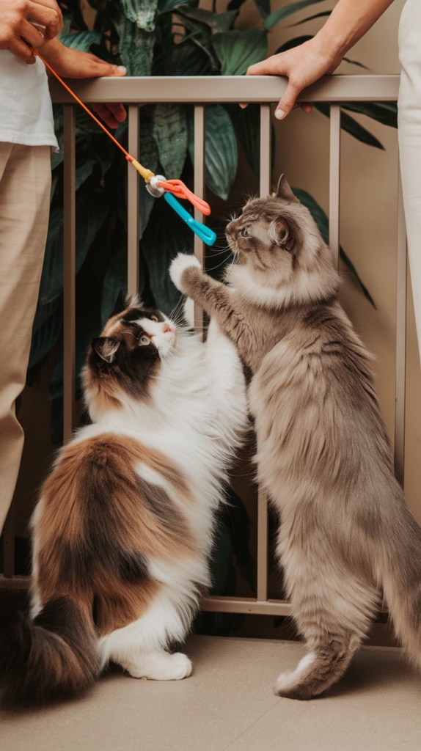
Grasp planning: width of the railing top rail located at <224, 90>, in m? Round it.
about 0.04 meters
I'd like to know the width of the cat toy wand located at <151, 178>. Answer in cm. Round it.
about 3 centimeters
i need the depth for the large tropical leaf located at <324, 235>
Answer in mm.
about 2273 millimeters
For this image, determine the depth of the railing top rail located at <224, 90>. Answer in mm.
about 1641 millimeters
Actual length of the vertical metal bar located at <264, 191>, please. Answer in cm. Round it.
about 76 centimeters
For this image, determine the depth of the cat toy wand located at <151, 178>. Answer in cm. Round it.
about 164 centimeters
